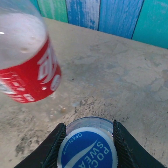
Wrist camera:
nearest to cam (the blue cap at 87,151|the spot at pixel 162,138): The blue cap at 87,151.
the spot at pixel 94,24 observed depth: 14.8 inches.
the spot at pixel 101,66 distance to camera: 12.1 inches.
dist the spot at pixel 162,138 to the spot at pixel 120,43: 9.0 inches.
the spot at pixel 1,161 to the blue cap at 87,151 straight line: 8.8 inches.
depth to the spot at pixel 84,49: 13.2 inches.
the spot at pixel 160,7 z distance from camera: 10.9 inches.
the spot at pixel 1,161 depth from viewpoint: 8.8 inches.
